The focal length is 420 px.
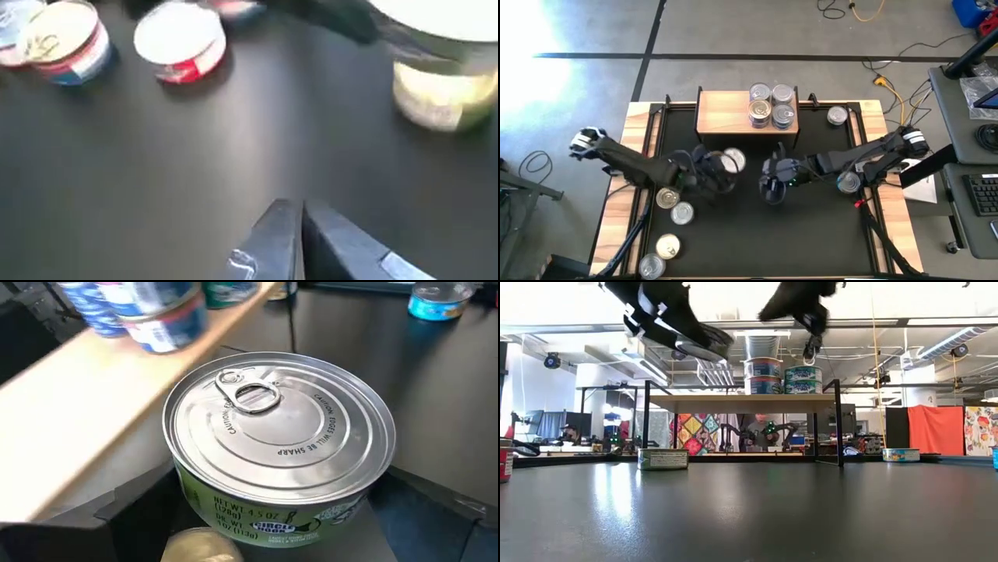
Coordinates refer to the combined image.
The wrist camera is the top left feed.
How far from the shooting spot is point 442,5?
0.439 feet

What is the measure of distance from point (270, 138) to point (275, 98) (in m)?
0.044

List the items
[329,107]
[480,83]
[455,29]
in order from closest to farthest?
1. [455,29]
2. [480,83]
3. [329,107]

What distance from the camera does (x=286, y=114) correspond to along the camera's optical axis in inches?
14.83

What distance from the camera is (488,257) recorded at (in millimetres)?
276

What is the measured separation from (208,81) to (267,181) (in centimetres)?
13.1

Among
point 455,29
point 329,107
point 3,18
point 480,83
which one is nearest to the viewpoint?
point 455,29

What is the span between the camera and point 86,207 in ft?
1.227

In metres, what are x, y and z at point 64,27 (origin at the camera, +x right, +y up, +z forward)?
(-0.192, 0.117, 0.445)

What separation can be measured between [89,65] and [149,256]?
0.729 feet

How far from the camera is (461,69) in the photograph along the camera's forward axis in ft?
0.503

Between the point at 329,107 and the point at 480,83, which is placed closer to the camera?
the point at 480,83

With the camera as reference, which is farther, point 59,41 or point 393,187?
point 59,41

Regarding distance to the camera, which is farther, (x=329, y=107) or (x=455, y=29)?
(x=329, y=107)

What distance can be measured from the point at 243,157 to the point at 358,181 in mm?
101

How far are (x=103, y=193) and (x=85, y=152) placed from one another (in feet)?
0.176

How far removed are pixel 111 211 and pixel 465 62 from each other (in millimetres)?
309

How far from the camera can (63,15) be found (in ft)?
1.494

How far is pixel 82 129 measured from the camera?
425 millimetres

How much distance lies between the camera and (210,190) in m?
0.355

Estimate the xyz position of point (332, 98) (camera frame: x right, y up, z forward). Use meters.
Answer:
(0.076, 0.037, 0.376)

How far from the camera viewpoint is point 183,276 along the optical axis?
1.048 feet

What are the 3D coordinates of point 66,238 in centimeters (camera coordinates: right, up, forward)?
(-15.7, -8.5, 36.2)
